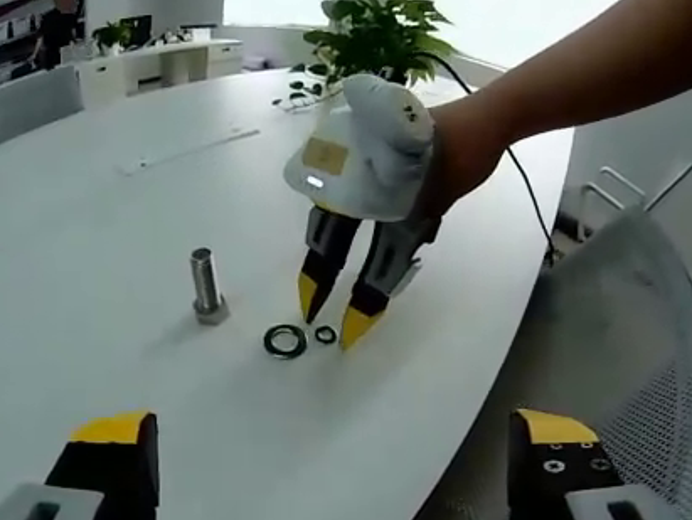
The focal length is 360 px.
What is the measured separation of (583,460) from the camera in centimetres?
7.0

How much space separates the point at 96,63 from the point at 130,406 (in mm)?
2415

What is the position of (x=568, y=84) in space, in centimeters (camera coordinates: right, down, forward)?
(16.4, -12.6, 19.9)

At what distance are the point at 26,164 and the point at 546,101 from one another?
0.861 meters

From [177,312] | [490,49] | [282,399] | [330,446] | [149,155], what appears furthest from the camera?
[490,49]

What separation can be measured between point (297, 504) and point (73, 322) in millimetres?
247

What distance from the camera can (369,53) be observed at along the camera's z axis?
82.0cm

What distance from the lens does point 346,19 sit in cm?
80.9

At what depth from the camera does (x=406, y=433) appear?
23.0 cm

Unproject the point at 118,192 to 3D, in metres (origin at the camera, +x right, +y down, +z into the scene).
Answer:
(-0.326, -0.099, 0.433)

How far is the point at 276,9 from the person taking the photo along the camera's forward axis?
2.767 m

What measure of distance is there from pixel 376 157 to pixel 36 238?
44.3cm

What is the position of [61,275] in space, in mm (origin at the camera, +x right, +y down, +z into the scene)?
(-301, 15, 291)

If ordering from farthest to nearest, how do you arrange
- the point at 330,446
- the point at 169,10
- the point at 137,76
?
the point at 169,10 > the point at 137,76 > the point at 330,446

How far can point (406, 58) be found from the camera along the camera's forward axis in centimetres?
81.8

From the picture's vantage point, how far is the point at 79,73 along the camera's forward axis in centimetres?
153.5

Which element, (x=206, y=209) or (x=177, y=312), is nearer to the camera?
(x=177, y=312)

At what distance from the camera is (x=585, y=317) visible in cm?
30.2

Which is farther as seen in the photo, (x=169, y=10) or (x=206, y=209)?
(x=169, y=10)

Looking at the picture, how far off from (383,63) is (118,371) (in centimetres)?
89.5

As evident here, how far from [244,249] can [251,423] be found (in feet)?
0.651

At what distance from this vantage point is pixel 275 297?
0.319 metres

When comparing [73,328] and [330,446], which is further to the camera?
[73,328]
